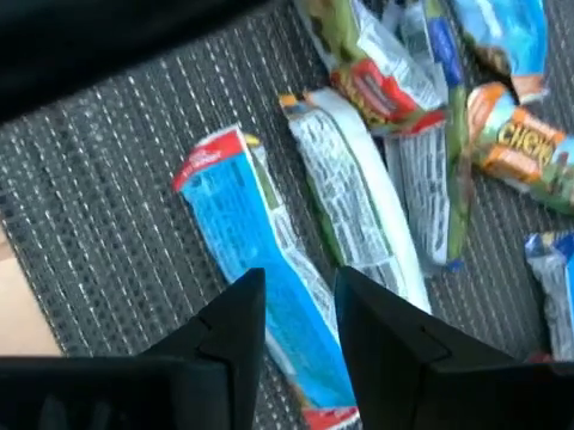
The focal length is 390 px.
[request] How far does the camera sit from the blue granola bar at <255, 258> (cm)? No need to be exact.
[reply] Roughly 15 centimeters
[request] Estimate the distance between the camera and the silvery bar at <353, 196>. (Unit: cm) No need to be exact.
[reply] Roughly 17 centimeters
[request] Check which of point <390, 188> and point <504, 262> is farther from the camera.
[reply] Point <504, 262>
[request] Compute the norm of the vector from the blue granola bar at <255, 258> to the silvery bar at <353, 196>. (Unit: cm) No need to be exact.
[reply] Roughly 5 centimeters
